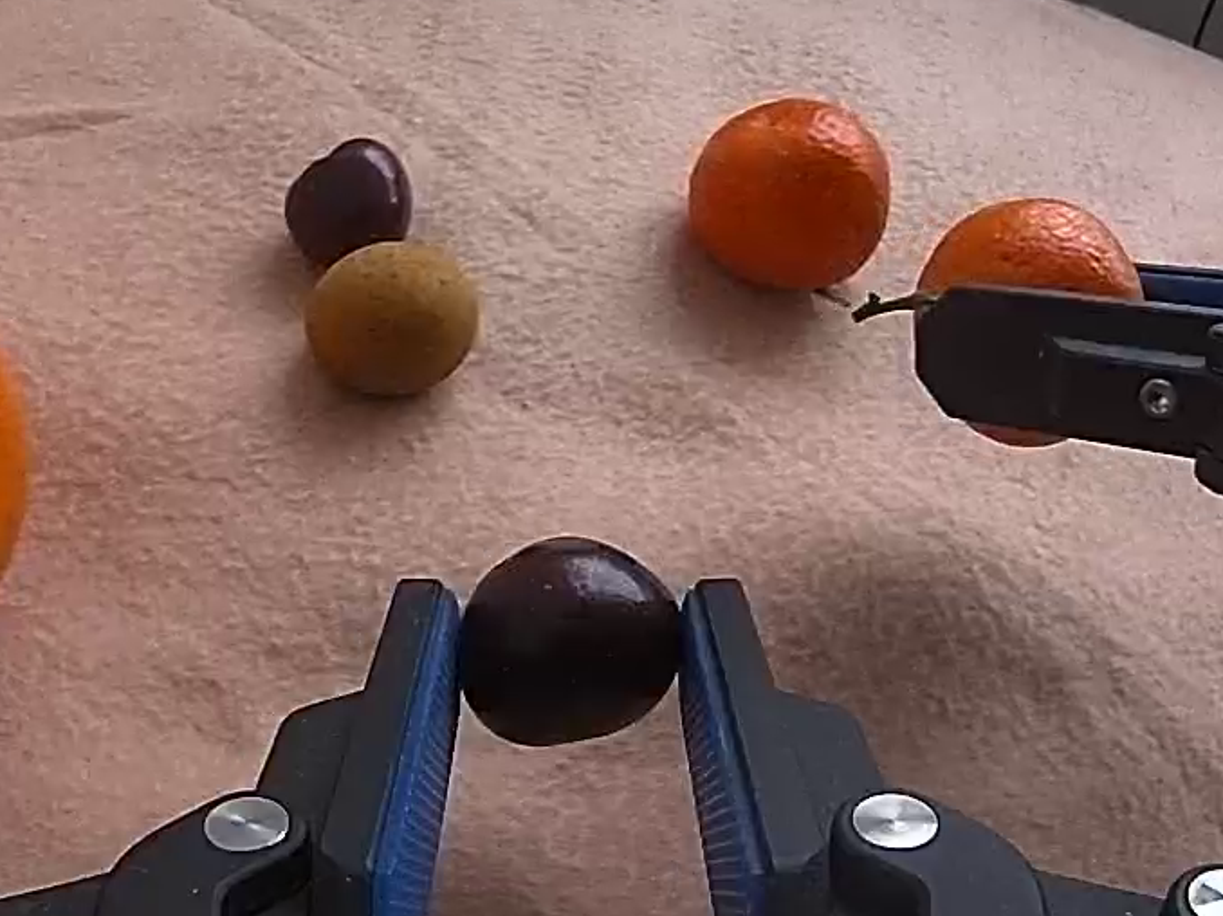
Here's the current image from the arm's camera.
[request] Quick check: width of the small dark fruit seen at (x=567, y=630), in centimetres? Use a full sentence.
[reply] The physical width of the small dark fruit seen at (x=567, y=630) comes out to 2.2 centimetres.
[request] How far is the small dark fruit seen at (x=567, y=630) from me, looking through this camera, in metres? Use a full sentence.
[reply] The camera is separated from the small dark fruit seen at (x=567, y=630) by 0.107 metres.
